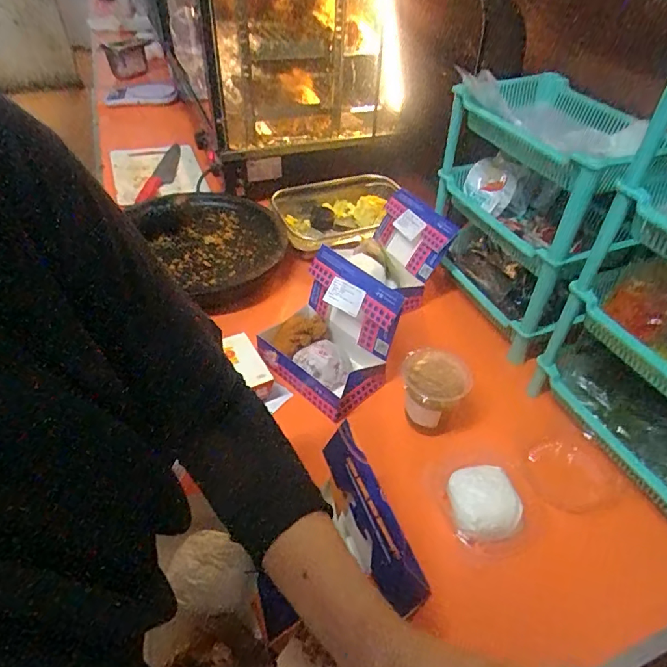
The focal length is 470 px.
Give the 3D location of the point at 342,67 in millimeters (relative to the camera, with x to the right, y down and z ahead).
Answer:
(20, -593, 1048)

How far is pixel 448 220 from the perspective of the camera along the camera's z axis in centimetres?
82.1

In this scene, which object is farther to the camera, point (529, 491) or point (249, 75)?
point (249, 75)

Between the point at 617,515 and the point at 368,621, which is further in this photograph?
the point at 617,515

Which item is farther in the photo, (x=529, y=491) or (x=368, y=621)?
(x=529, y=491)

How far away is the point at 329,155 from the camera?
108.9cm

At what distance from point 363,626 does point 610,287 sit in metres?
0.558

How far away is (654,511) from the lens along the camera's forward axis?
0.556 meters

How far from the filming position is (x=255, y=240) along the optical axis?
0.935 metres

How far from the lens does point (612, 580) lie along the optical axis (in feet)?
1.789

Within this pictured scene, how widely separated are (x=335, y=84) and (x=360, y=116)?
0.092m

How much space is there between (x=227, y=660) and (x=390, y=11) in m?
1.158

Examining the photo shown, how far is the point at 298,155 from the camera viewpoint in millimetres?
1070

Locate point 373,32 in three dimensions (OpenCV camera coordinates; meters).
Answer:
(0.085, -0.641, 0.998)

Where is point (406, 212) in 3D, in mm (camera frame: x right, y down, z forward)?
(135, -224, 866)

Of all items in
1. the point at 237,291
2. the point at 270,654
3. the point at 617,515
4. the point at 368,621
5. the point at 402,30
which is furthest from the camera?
the point at 402,30

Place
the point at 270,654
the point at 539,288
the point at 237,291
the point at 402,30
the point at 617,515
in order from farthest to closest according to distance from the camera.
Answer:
the point at 402,30, the point at 237,291, the point at 539,288, the point at 617,515, the point at 270,654

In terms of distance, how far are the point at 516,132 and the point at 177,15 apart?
27.36 inches

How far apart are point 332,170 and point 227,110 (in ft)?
0.851

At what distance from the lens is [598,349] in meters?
0.667

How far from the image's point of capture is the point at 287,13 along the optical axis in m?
1.025

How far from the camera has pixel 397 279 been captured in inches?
34.54

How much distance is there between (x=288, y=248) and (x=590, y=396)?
592mm
